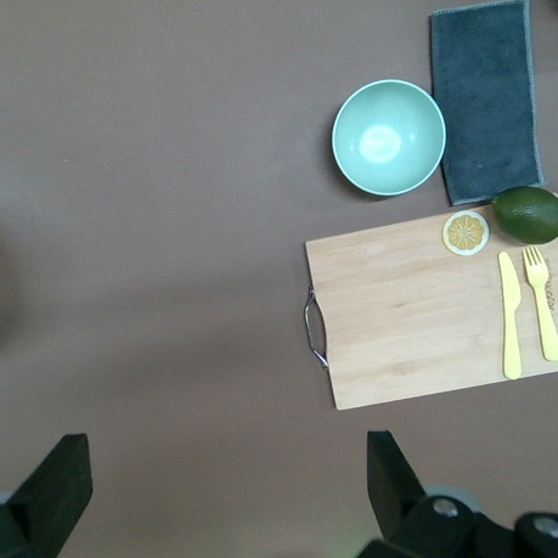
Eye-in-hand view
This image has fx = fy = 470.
Q: Toward the lemon slice at pixel 466,230, how far does the cutting board at pixel 411,309 need to go in each camera direction: left/right, up/down, forward/back? Give it in inches.
A: 2.6 right, 4.1 up and 0.7 back
Q: Is the width of the lemon slice at pixel 466,230 under 4.4 in?
A: yes
